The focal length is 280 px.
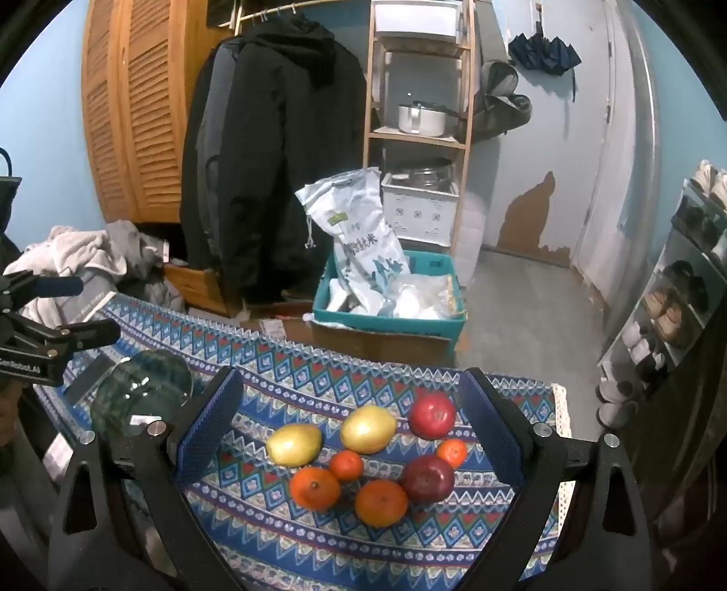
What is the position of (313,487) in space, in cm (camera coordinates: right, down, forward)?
(-4.7, 23.5, 28.1)

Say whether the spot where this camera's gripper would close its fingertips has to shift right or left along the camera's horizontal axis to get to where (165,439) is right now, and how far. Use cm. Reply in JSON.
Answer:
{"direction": "left", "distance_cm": 5.9}

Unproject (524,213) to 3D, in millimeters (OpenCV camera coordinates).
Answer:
(1021, -477, 1387)

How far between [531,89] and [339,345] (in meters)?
1.57

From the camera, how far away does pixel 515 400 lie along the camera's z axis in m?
0.40

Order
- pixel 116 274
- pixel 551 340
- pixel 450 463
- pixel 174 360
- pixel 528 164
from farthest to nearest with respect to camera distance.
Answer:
pixel 528 164
pixel 551 340
pixel 116 274
pixel 174 360
pixel 450 463

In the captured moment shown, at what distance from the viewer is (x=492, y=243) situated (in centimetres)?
156.6

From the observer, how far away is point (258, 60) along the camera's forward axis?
0.48 m

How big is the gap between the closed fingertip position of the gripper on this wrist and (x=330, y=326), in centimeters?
51.0

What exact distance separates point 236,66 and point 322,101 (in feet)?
0.87

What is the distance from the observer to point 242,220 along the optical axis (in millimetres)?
642

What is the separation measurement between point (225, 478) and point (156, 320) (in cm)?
42.6

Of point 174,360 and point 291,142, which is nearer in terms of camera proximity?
point 174,360

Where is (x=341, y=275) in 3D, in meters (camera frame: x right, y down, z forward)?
(-0.025, -0.046, 0.694)

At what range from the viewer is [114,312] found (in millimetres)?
544

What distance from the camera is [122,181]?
78.1 cm

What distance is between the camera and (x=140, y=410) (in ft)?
1.25

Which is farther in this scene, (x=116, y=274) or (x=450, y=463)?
(x=116, y=274)

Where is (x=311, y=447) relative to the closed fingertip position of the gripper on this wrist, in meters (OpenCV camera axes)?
(-0.054, 0.167, 0.202)

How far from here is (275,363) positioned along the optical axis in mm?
473

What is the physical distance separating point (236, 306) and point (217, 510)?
90.7 cm

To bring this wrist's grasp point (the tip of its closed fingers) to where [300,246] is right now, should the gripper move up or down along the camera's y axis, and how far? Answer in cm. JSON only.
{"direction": "up", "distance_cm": 16.6}

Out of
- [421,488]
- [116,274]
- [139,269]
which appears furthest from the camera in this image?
[139,269]

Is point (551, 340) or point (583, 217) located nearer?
point (551, 340)

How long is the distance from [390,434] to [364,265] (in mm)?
401

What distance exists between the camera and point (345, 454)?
333 mm

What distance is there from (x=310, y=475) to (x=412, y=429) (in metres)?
0.17
